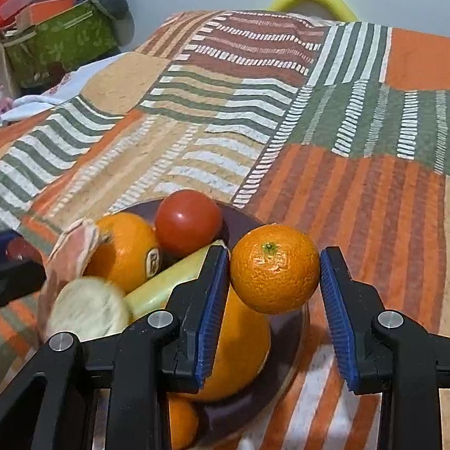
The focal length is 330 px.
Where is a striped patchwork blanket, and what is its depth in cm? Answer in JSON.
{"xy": [399, 146], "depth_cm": 30.4}
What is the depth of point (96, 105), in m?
0.409
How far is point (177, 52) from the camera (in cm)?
47.0
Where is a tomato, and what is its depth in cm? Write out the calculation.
Location: (189, 217)
Endpoints: (156, 237), (216, 204)
Span in the image = sqrt((216 - 156)**2 + (237 - 204)**2) = 68 px
Actual span ~ 4.8 cm
Distance from the camera = focal length * actual span / span in the image = 330 * 4.8 / 68 = 23.3 cm
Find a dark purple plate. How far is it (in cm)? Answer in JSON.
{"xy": [225, 418], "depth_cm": 15.0}
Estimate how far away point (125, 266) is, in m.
0.193
